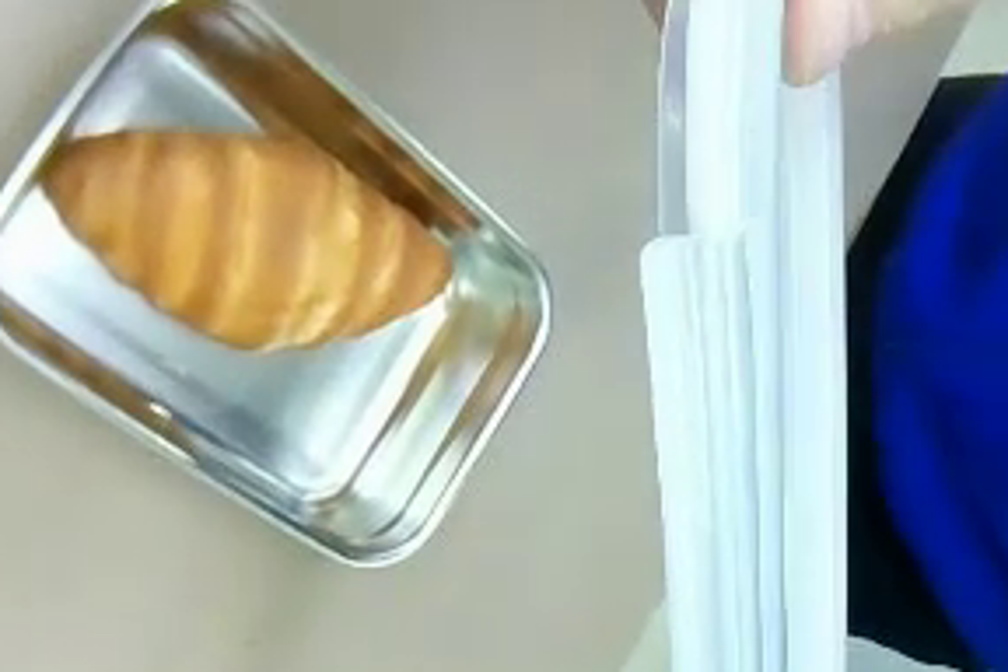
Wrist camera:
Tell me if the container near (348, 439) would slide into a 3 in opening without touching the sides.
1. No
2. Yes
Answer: 1
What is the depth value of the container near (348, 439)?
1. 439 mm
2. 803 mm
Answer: 1
